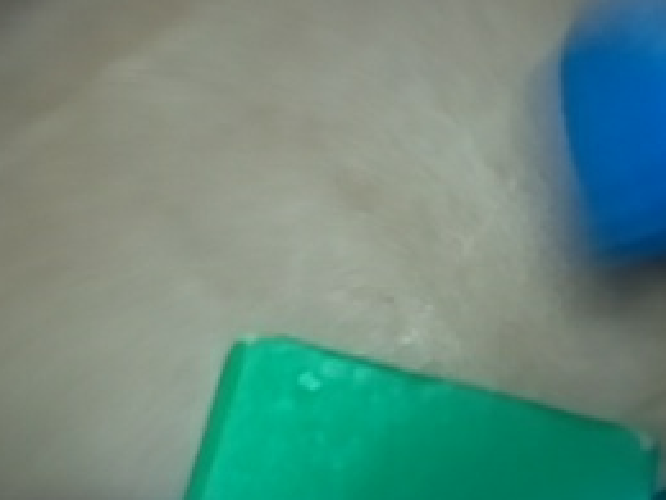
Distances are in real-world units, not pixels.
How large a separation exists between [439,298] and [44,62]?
0.173 ft

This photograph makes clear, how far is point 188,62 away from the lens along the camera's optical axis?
0.10 metres

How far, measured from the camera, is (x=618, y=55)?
92 mm

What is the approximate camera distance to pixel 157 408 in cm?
8.9

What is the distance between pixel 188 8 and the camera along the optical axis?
0.321 feet

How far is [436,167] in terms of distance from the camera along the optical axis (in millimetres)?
92

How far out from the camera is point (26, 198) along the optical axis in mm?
95

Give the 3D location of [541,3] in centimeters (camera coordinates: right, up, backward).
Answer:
(2.3, 2.8, -9.5)

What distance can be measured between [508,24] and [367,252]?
3.0cm

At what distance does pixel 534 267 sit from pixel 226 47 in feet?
0.14

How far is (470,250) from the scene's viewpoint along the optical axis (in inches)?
3.56

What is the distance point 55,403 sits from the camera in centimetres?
9.0

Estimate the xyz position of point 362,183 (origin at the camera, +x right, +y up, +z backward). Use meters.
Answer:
(0.003, 0.007, -0.093)

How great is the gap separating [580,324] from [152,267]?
0.151ft

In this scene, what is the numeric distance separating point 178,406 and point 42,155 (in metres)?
0.03

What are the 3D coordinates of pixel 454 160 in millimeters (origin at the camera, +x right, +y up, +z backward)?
(13, 10, -92)

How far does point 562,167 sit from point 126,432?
0.179 feet

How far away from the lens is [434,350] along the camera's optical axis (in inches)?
3.47
